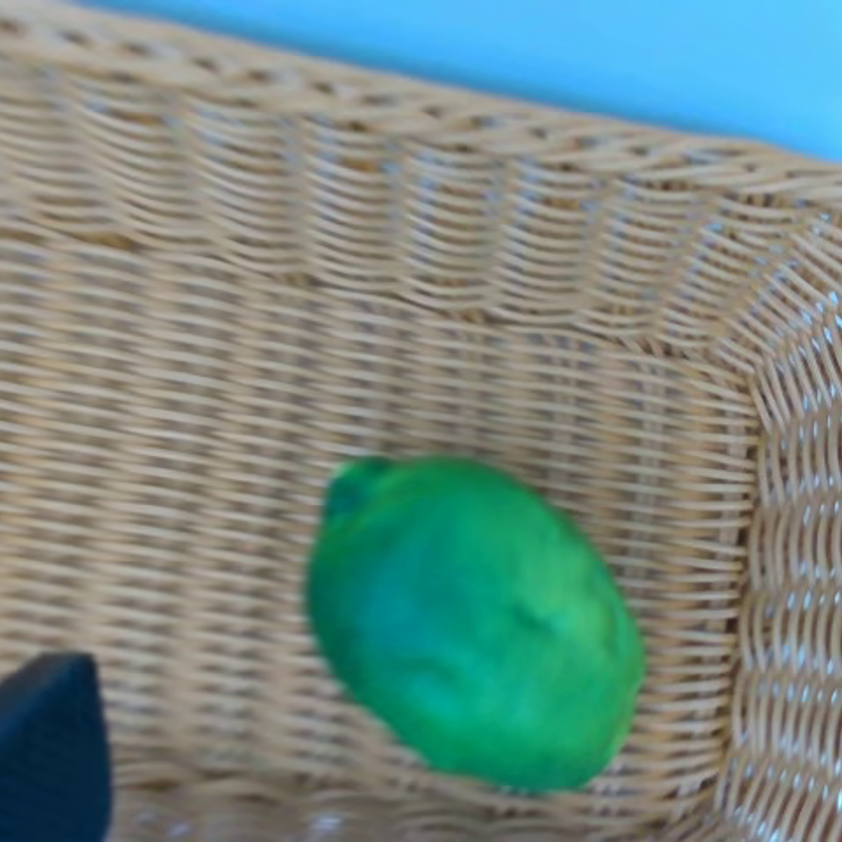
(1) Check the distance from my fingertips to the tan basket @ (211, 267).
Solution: approx. 0.229 m
